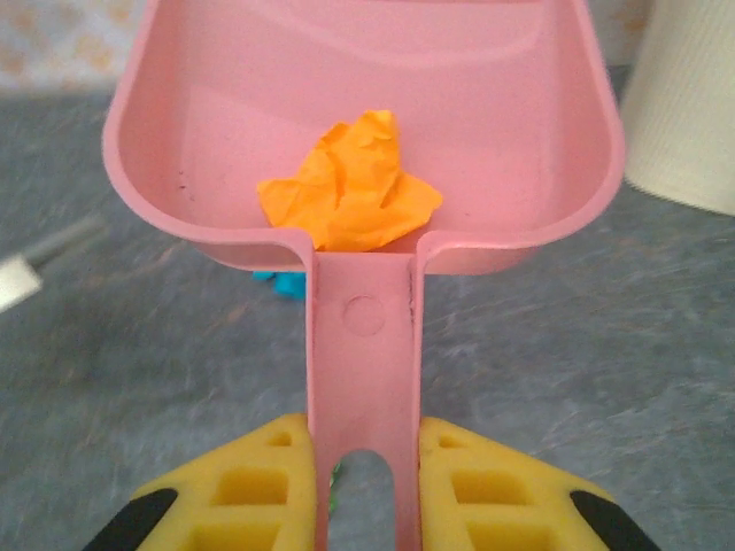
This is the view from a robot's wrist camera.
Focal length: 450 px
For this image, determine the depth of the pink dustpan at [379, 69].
15.1 cm.
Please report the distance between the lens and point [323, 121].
14.6 cm.
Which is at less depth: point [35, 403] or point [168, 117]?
Point [168, 117].
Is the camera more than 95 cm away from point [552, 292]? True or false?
False.
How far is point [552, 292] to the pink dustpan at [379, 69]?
29.5 cm.
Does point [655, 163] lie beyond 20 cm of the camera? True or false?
True.
